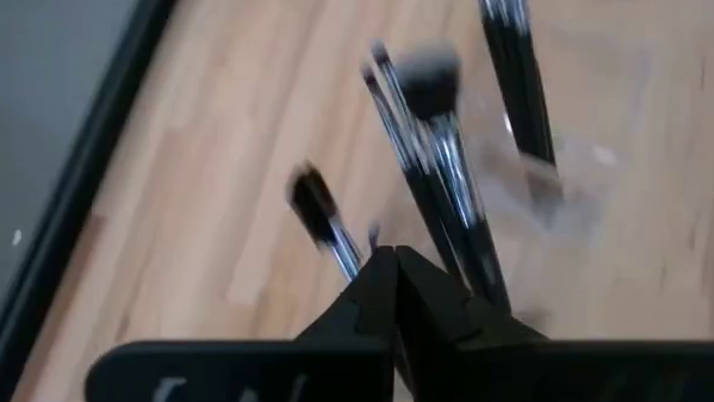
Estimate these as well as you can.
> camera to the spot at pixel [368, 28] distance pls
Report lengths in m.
Approximately 0.263m.
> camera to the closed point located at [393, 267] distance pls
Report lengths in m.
Approximately 0.089m.
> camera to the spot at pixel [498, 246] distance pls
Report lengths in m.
Approximately 0.209m.
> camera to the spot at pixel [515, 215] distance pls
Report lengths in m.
Approximately 0.211m.
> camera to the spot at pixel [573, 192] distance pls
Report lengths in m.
Approximately 0.206m.
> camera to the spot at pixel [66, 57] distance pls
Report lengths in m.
Approximately 0.358m.
